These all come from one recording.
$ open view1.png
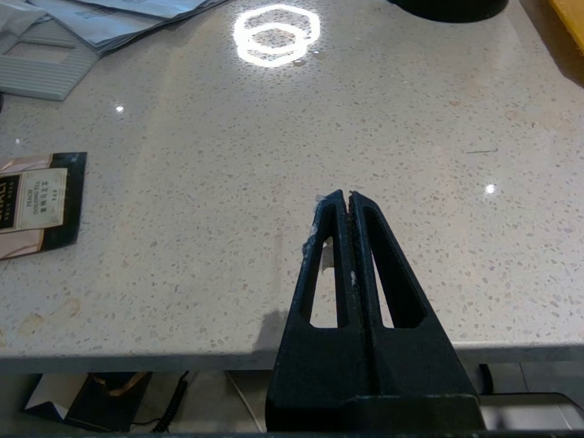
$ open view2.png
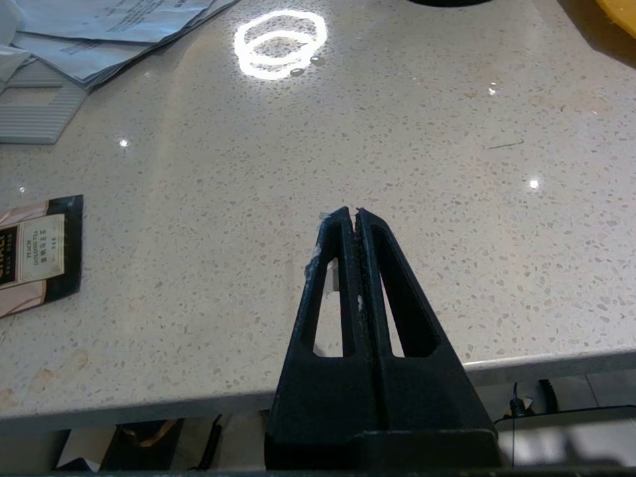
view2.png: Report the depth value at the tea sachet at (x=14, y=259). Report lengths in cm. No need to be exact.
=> 32 cm.
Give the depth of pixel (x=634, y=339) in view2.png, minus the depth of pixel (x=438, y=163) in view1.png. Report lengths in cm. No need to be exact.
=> -8 cm.
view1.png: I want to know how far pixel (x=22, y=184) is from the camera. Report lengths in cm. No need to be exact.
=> 33 cm.
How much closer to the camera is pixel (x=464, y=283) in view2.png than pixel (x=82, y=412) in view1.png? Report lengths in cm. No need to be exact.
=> 62 cm.
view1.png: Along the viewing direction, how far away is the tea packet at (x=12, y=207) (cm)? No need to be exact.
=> 32 cm.
